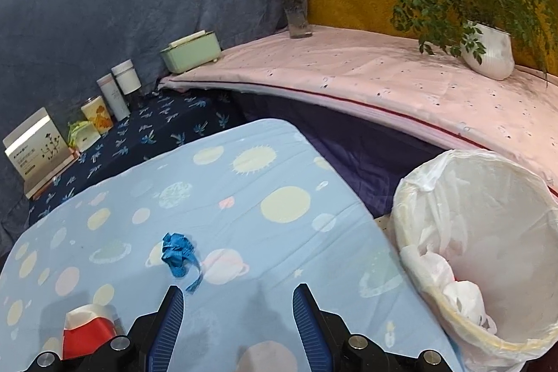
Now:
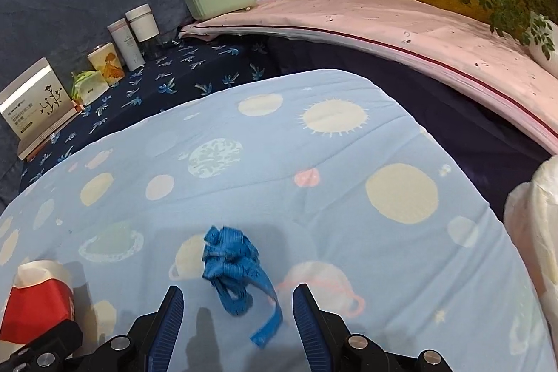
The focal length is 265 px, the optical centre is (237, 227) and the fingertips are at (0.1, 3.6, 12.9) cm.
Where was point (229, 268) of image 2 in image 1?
[175, 253]
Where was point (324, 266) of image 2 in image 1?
[228, 250]
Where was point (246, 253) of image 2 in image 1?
[185, 246]
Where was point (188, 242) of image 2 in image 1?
[157, 246]
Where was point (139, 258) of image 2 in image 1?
[128, 258]
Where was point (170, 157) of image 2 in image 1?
[148, 196]
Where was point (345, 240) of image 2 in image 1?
[242, 235]
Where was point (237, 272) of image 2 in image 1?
[179, 255]
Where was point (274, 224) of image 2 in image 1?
[204, 231]
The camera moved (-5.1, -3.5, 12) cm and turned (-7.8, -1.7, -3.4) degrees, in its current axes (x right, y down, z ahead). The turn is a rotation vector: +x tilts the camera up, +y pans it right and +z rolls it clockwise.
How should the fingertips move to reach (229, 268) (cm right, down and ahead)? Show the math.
Same point in image 1: (175, 253)
Lens distortion: small
With the camera's turn undone = (175, 253) rotated by (7.8, 1.7, 3.4) degrees = (183, 213)
Parallax in y = 213 - 268 = -55 px
Pixels from centre = 213 - 227 = -14 px
Depth = (focal length * move down - pixels from centre * move ahead) / parallax = (265 * (-3.5) - (-14) * 12) / (-55) = (-927.5 - (-168)) / (-55) = -759.5 / (-55) = 13.8 cm
Right of the camera = (x - centre x) * depth / focal length = (229 - 237) * 13.8 / 265 = -0.4 cm
Down from the camera = (y - centre y) * depth / focal length = (268 - 227) * 13.8 / 265 = 2.1 cm
Offset = (right, down, depth) - fingertips = (-0.4, 2.1, 13.8) - (0.1, 3.6, 12.9) = (-0.5, -1.5, 0.9) cm
Between the fingers? maybe
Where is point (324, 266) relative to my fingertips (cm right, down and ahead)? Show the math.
Same point in image 1: (228, 250)
Lens distortion: small
With the camera's turn undone = (228, 250) rotated by (7.8, 1.7, 3.4) degrees = (236, 214)
Parallax in x = 236 - 324 = -88 px
Pixels from centre = 236 - 237 = -1 px
Depth = (focal length * move right - pixels from centre * move ahead) / parallax = (265 * (-5.1) - (-1) * 12) / (-88) = (-1351.5 - (-12)) / (-88) = -1339.5 / (-88) = 15.2 cm
Right of the camera: about 5.2 cm
Down from the camera: about 2.3 cm
Offset = (right, down, depth) - fingertips = (5.2, 2.3, 15.2) - (0.1, 3.6, 12.9) = (5.1, -1.3, 2.3) cm
Between the fingers? no
